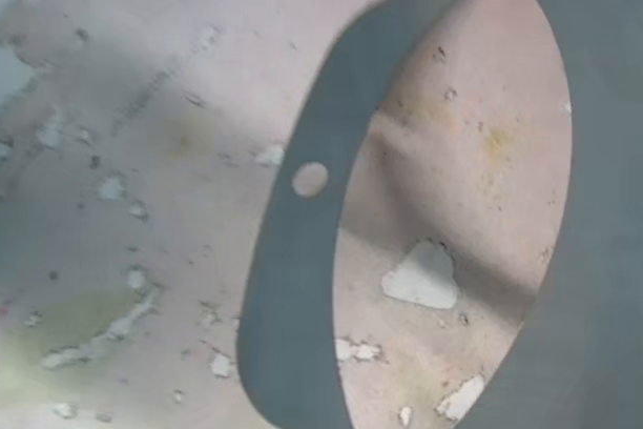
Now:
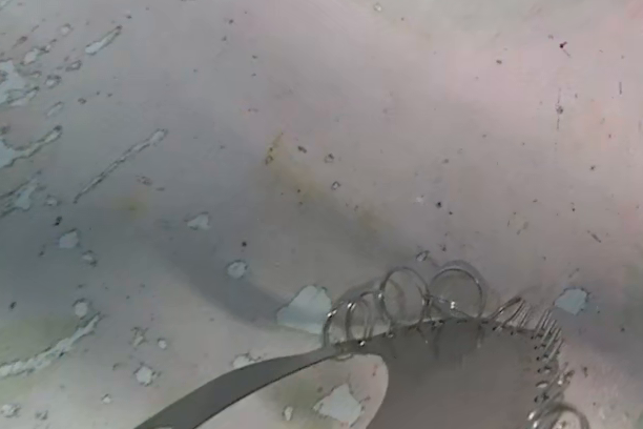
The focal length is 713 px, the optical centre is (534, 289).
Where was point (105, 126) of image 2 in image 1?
[139, 26]
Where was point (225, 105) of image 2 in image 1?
out of view
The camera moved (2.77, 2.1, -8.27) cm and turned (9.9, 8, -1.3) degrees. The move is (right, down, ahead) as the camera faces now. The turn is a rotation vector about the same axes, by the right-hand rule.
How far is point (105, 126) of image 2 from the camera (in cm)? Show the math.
In image 1: (139, 26)
Lens distortion: small, but non-square pixels can throw off triangulation
Depth ≈ 27.9 cm
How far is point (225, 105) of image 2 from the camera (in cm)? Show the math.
In image 1: out of view, so can't triangulate
Depth ≈ 28.3 cm
